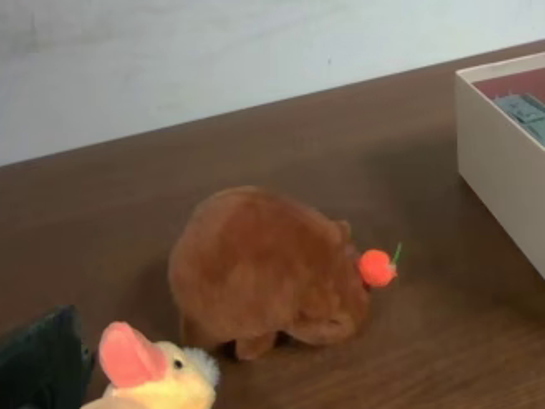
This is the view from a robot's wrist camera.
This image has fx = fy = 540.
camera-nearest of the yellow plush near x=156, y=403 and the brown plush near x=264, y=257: The yellow plush.
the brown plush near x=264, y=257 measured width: 105 millimeters.
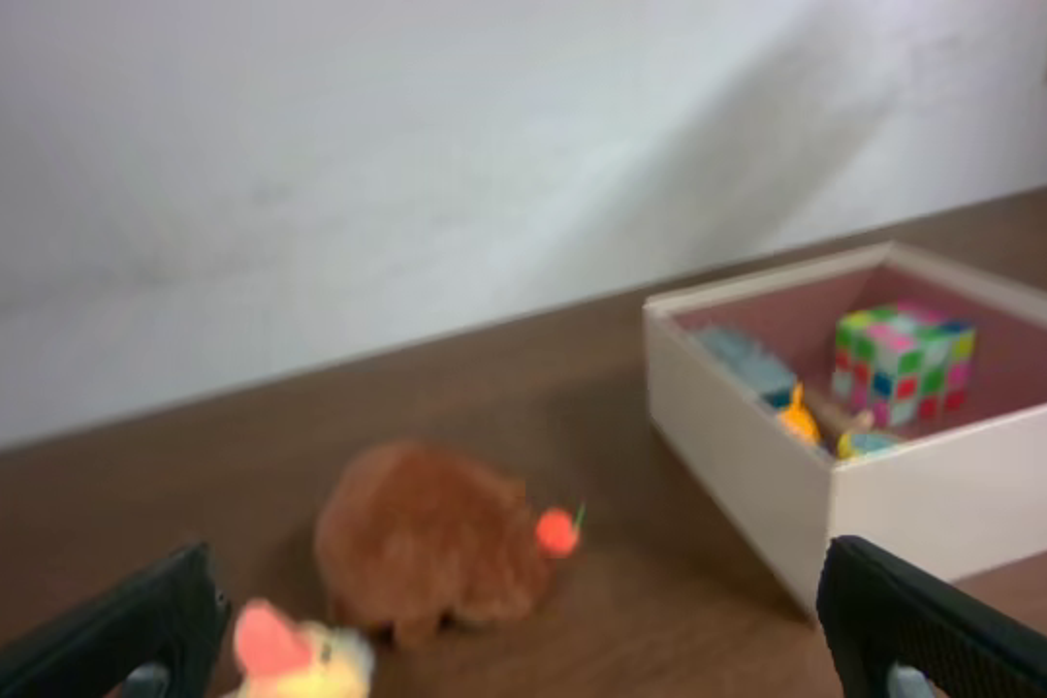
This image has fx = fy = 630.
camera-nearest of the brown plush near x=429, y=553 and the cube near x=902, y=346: The brown plush.
